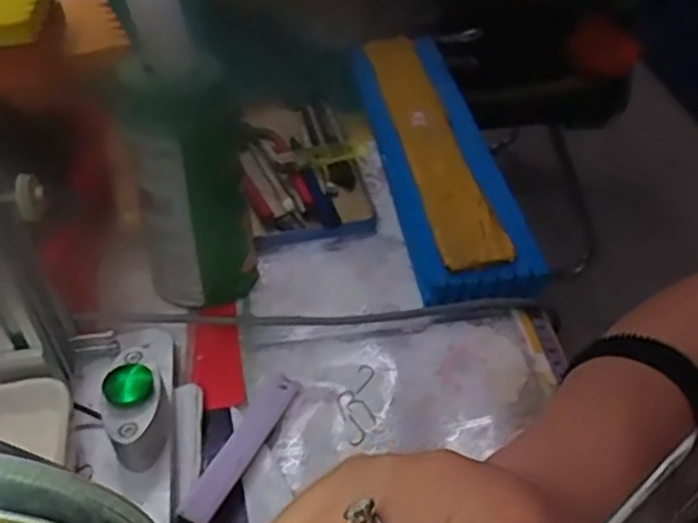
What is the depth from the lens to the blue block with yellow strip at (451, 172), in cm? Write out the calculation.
Edges: (407, 39), (487, 296)
Actual span across the line of sight ≈ 20.7 cm
Apparent span = √((487 − 407)² + (296 − 39)²) = 269 px
Focal length ≈ 710 px
Depth = focal length × actual span / apparent span = 710 × 20.7 / 269 = 54.6 cm
